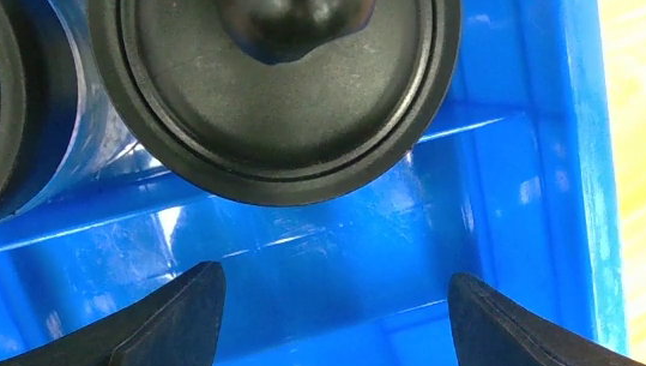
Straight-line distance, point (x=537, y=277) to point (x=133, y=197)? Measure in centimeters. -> 14.7
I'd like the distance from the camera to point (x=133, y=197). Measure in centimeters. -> 19.6
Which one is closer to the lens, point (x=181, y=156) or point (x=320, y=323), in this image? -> point (x=181, y=156)
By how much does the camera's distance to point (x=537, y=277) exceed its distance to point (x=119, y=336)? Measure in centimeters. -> 7.5
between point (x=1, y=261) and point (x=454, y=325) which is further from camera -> point (x=1, y=261)
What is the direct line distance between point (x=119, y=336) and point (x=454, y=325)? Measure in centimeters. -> 8.9
